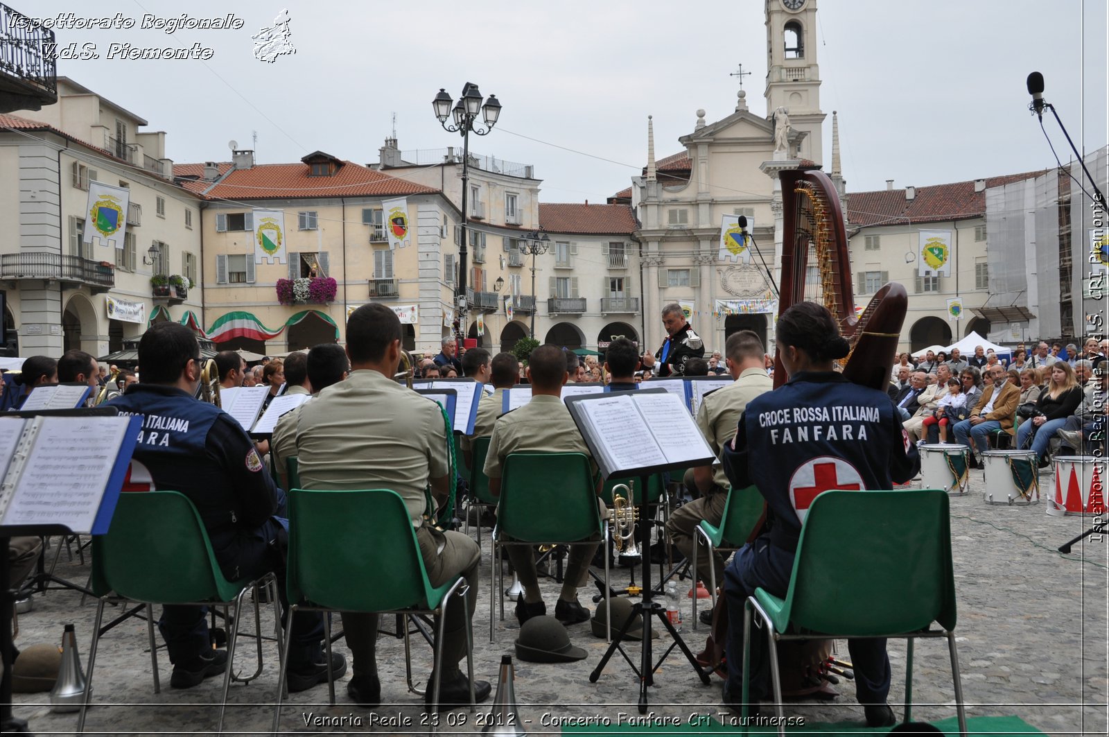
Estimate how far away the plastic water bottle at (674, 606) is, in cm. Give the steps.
Edges: (673, 581), (677, 631)
True size ≈ 32.3 cm
Size in the image = √((677 − 673)² + (631 − 581)²) = 50 px
Focal length ≈ 920 px
Depth = focal length × true size ÷ size in the image = 920 × 32.3 ÷ 50 = 594.3 cm
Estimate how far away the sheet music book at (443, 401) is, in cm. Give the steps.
Edges: (413, 389), (452, 428)
True size ≈ 37.6 cm
Size in the image = √((452 − 413)² + (428 − 389)²) = 55 px
Depth = focal length × true size ÷ size in the image = 920 × 37.6 ÷ 55 = 628.9 cm
